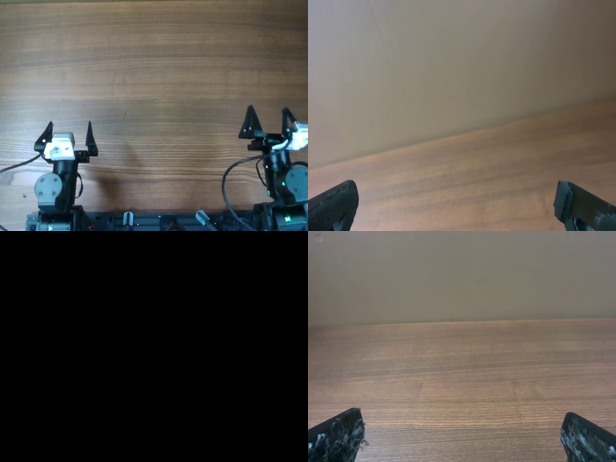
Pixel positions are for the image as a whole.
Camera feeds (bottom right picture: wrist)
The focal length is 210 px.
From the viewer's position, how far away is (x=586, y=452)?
0.08m

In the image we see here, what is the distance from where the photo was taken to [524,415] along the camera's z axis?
0.31m

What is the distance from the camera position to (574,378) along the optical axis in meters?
0.38

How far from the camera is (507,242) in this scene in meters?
0.53

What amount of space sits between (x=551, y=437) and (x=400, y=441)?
20.2 centimetres

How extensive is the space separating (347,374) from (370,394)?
92 mm

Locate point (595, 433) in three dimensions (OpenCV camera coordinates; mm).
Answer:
(47, 31, 72)

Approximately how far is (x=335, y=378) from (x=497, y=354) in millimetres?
335

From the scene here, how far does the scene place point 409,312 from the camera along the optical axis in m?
0.63

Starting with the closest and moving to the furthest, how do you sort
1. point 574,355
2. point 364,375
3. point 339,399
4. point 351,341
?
point 339,399 < point 364,375 < point 574,355 < point 351,341

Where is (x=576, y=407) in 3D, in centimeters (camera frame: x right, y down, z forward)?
(17.7, 9.5, 31.7)

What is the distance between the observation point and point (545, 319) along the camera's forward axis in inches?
24.28

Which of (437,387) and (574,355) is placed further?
(574,355)

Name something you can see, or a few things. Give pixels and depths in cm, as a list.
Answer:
- wooden table [472,368]: 42.0 cm
- plain beige wall [465,269]: 57.0 cm

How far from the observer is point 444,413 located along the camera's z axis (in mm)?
320

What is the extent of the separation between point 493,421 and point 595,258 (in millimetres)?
527

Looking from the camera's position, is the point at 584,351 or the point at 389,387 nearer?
the point at 389,387

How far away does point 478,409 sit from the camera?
0.33 metres
